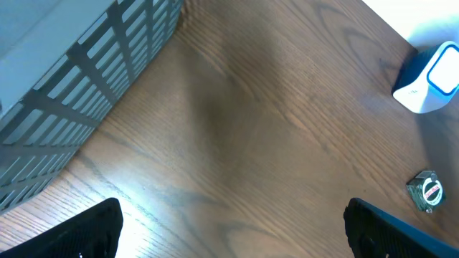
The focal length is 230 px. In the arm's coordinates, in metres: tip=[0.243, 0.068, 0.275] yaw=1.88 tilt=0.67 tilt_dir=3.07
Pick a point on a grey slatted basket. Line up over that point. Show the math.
Grey slatted basket: pixel (50, 122)
Going straight down, the gripper lands at: (177, 177)
Offset right in the picture ≈ -0.115 m
Offset up in the picture ≈ 0.051 m
Picture right, in the arm's axes = (cos(yaw), sin(yaw)) = (cos(1.88), sin(1.88)) = (-0.304, 0.953)
Picture up, in the arm's axes = (-sin(yaw), cos(yaw)) = (-0.953, -0.304)
Move = offset right × picture right + offset up × picture up = -0.115 × (-0.304, 0.953) + 0.051 × (-0.953, -0.304) = (-0.014, -0.125) m
Goal = tip + move = (0.243, 0.068) + (-0.014, -0.125) = (0.229, -0.057) m
Length of the move = √((-0.014)² + (-0.125)²) = 0.126 m
Lined up to begin with (within 0.02 m)? 0.126 ≥ 0.02, so no
